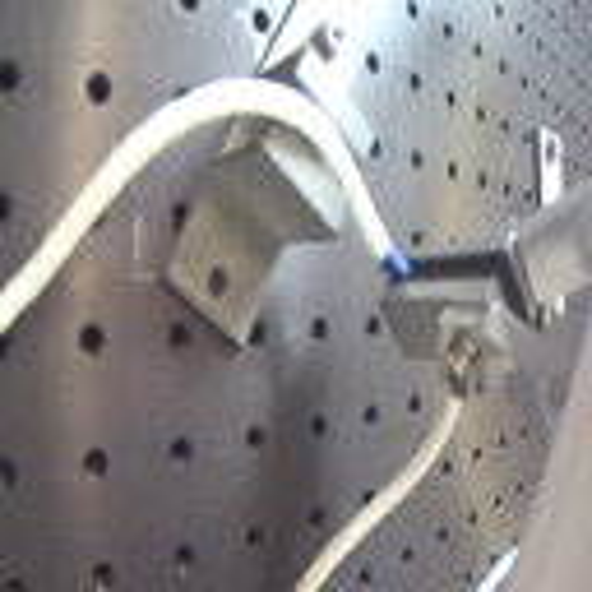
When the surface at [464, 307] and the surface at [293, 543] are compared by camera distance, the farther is the surface at [293, 543].
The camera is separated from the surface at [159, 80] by 5 inches.
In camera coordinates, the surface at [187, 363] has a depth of 5 inches.
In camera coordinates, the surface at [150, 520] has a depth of 5 inches.
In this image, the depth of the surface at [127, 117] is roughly 5 inches.
